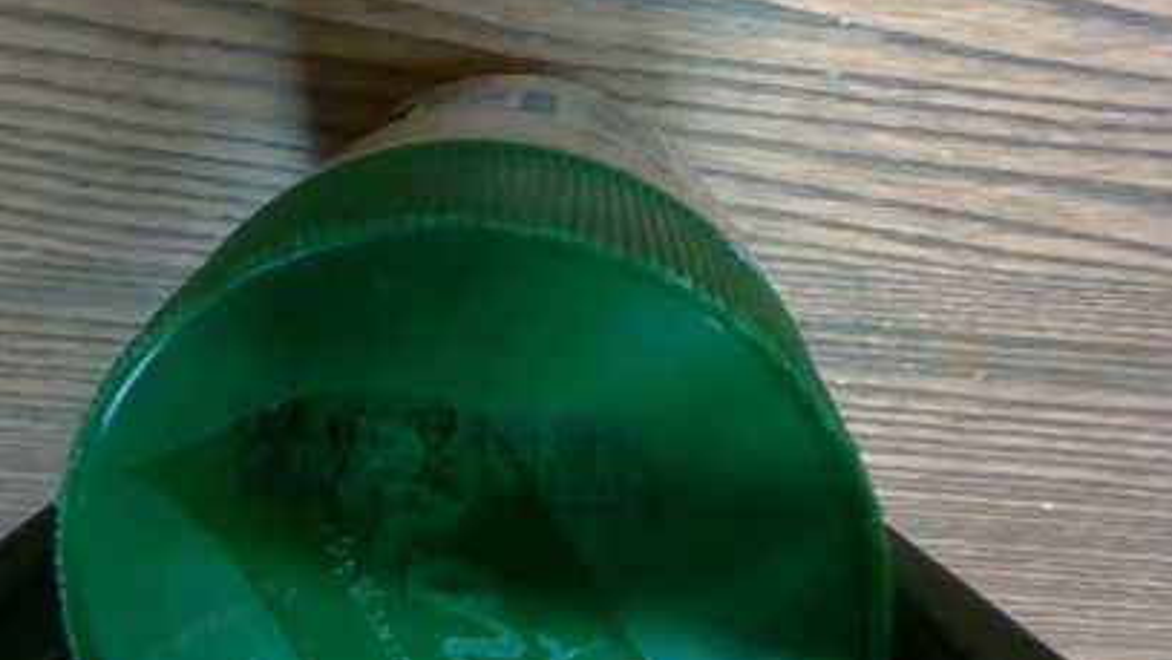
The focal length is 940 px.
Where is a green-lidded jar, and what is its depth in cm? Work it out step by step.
Pixel: (467, 494)
Endpoints: (96, 402), (830, 402)
Apparent size = 830 - 96 = 734 px
Physical size ≈ 5.5 cm
Distance from the camera = focal length · physical size / apparent size = 940 · 5.5 / 734 = 7.0 cm
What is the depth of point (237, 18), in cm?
14.9
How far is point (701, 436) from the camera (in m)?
0.070
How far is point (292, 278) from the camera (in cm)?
6.8
